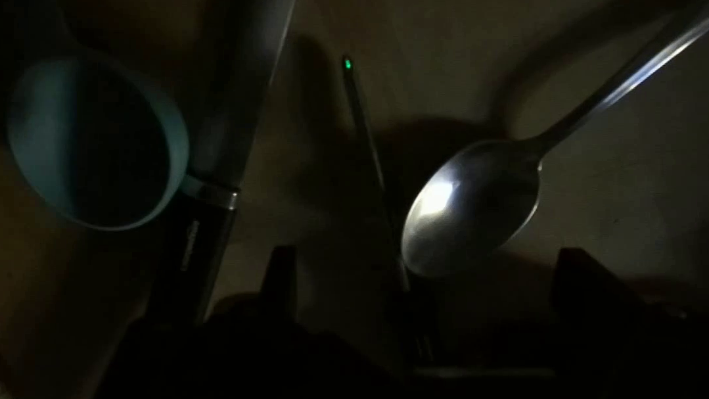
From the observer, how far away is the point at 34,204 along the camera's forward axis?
0.782ft

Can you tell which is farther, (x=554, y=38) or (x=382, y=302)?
(x=382, y=302)

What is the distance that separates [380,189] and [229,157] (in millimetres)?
67

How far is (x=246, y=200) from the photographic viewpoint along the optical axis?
0.717 ft

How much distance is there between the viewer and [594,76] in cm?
18.1

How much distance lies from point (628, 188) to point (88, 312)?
0.876 feet

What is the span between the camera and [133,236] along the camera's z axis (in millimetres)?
236

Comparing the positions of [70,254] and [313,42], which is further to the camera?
[70,254]

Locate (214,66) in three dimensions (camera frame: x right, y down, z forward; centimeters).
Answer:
(-5.8, -5.5, 20.0)

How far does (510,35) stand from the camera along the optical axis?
181 millimetres

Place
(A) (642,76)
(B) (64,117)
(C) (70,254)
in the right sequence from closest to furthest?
(A) (642,76) < (B) (64,117) < (C) (70,254)

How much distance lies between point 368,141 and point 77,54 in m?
0.113

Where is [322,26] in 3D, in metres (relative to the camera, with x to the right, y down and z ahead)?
(-0.012, -0.067, 0.189)

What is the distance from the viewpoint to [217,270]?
219mm

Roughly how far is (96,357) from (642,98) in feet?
0.960

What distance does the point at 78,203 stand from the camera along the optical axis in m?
0.199

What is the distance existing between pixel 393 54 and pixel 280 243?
98 millimetres

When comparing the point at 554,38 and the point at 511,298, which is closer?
the point at 554,38

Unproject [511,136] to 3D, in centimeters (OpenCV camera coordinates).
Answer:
(6.1, -2.5, 19.3)

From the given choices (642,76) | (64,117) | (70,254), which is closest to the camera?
(642,76)

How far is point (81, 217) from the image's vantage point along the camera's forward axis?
7.77 inches

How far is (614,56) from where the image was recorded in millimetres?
178

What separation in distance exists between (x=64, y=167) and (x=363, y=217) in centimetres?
12.9
